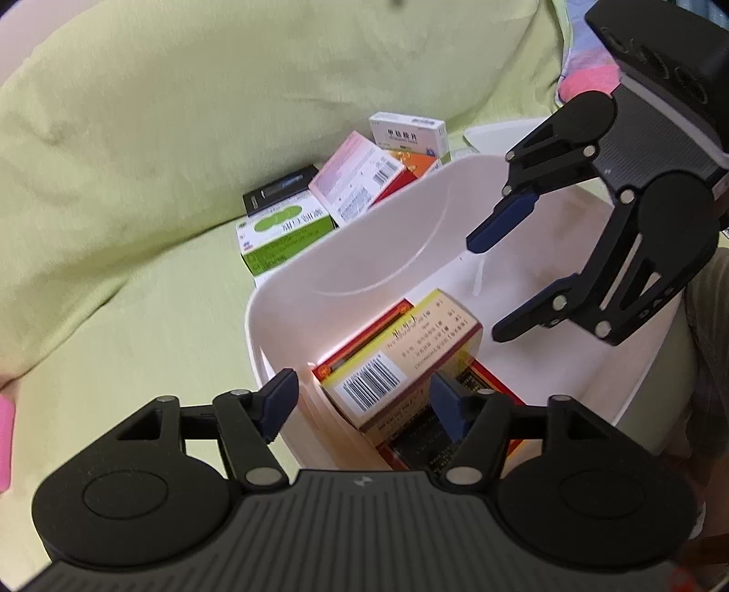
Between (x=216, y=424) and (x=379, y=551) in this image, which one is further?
(x=216, y=424)

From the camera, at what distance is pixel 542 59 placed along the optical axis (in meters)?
0.51

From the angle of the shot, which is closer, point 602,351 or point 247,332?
point 247,332

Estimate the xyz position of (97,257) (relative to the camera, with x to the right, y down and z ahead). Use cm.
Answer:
(-44.7, -6.6, 43.4)

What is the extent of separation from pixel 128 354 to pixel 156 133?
31.8 cm

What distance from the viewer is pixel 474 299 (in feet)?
1.08

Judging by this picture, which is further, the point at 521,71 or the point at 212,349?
the point at 521,71

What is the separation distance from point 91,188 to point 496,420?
57.0 centimetres

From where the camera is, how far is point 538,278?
1.070 ft

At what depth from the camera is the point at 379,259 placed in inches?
11.78

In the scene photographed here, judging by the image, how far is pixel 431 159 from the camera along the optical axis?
0.42 metres

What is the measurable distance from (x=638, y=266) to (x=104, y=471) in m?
0.18

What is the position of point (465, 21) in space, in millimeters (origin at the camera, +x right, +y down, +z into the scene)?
(164, -460, 411)

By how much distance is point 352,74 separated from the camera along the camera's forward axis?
42.0cm

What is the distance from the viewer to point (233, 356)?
0.36 meters

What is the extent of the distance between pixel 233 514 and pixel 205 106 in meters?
0.48

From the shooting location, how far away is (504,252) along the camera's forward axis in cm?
35.2
